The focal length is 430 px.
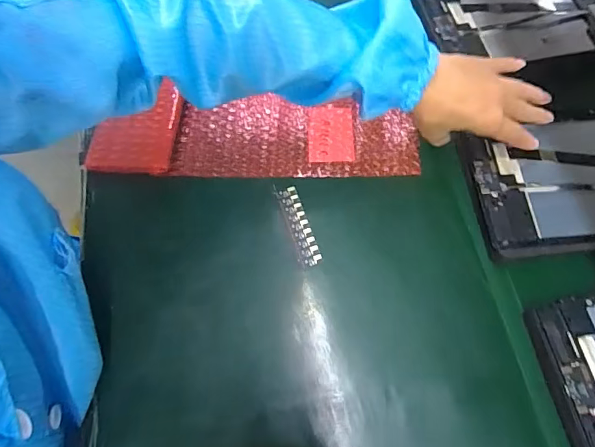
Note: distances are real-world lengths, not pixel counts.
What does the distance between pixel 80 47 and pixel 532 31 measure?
49.1cm

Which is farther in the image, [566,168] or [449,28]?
[449,28]

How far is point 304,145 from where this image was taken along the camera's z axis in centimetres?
47.5

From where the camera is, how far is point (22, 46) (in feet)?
0.799

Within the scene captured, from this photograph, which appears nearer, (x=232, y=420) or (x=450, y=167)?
(x=232, y=420)

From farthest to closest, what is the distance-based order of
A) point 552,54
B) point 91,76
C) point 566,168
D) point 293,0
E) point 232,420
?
point 552,54, point 566,168, point 232,420, point 293,0, point 91,76

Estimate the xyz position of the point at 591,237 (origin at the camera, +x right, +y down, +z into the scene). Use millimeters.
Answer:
(281, 13, 414)

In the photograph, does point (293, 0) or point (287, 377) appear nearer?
point (293, 0)

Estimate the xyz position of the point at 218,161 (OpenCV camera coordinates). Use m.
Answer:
(-0.086, -0.068, 0.472)

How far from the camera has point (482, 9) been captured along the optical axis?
519 mm

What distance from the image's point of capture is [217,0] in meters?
0.312

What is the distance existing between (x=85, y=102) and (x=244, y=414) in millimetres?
288

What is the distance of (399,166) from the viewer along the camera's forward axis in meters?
0.459

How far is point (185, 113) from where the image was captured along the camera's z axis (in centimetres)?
49.0

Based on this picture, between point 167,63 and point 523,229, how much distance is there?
0.348 m

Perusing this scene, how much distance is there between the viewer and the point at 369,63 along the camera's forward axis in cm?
33.6

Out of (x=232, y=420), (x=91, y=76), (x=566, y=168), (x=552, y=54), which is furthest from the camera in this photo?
(x=552, y=54)

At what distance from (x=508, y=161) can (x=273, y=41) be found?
0.271 m

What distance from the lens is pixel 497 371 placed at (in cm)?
39.4

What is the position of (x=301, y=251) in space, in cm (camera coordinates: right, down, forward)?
(0.4, 2.8, 43.3)

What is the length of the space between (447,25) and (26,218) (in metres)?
0.476

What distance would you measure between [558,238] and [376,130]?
8.29 inches

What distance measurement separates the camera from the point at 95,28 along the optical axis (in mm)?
270
